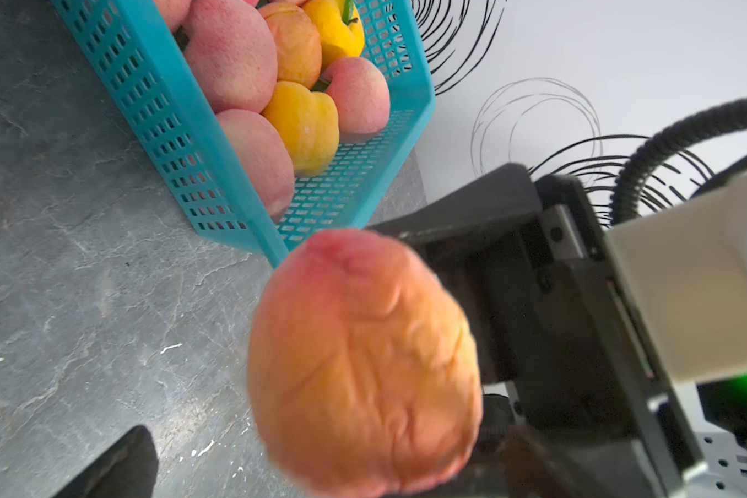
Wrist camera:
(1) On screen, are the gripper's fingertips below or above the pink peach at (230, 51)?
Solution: The gripper's fingertips appear below the pink peach at (230, 51) in the image.
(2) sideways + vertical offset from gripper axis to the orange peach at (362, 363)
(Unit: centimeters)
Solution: Go 0.8 centimetres to the right and 2.2 centimetres up.
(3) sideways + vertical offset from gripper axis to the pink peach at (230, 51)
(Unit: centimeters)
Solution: Go 6.1 centimetres to the left and 7.7 centimetres up.
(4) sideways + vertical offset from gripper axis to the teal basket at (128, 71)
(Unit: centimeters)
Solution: Go 11.0 centimetres to the left and 6.9 centimetres up.
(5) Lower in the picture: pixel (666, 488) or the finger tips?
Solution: Pixel (666, 488) is lower in the picture.
